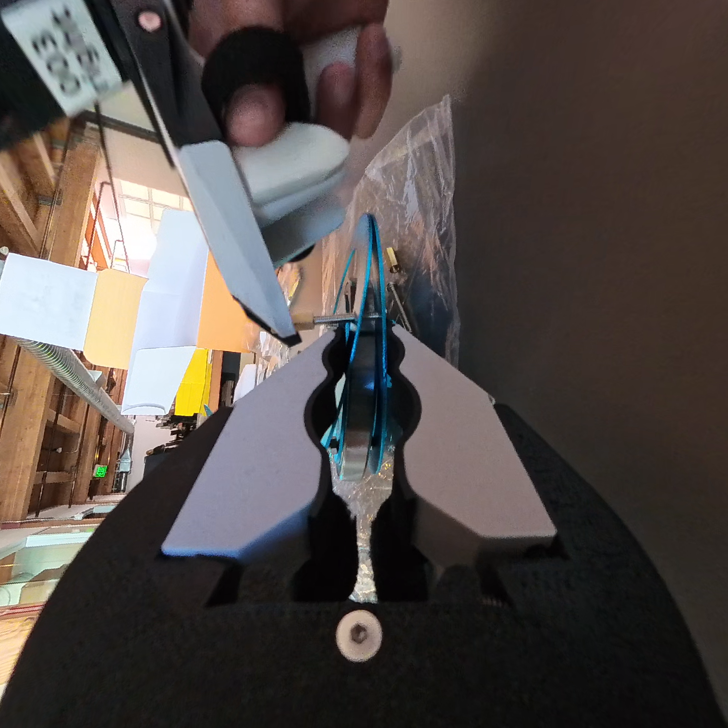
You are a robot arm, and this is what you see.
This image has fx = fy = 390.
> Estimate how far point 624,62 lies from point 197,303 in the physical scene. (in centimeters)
around 84 centimeters
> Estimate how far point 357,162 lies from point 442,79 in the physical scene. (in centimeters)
around 10 centimeters
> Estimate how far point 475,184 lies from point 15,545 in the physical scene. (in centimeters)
around 648 centimeters
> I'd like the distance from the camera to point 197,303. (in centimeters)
around 84 centimeters
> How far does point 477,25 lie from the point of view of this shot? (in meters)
around 0.18 meters
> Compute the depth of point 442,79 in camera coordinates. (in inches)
around 8 inches
